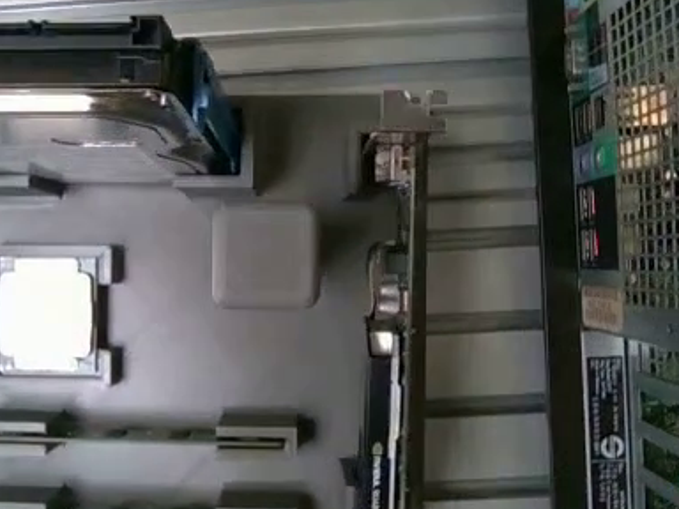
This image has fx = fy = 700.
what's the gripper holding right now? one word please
nothing
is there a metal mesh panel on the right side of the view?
yes, there's a metal mesh panel on the right.
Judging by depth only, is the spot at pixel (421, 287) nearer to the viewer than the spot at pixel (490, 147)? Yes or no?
yes
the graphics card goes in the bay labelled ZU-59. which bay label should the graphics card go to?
it should go in the bay labelled ZU-59.
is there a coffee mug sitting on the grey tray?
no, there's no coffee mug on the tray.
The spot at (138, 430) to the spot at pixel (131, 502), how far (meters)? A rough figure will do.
0.04 m
